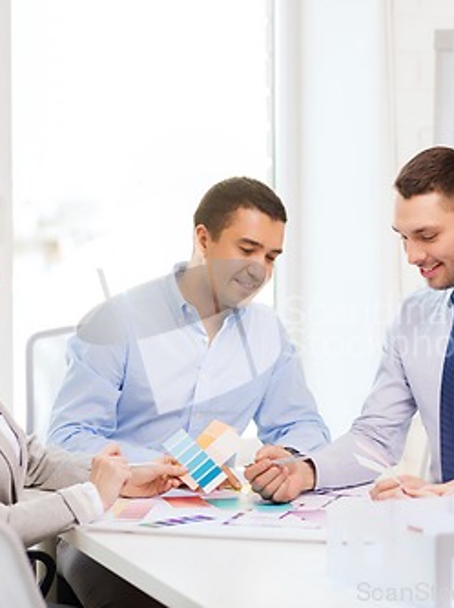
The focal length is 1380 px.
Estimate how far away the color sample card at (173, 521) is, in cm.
229.9
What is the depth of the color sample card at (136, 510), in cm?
241.0
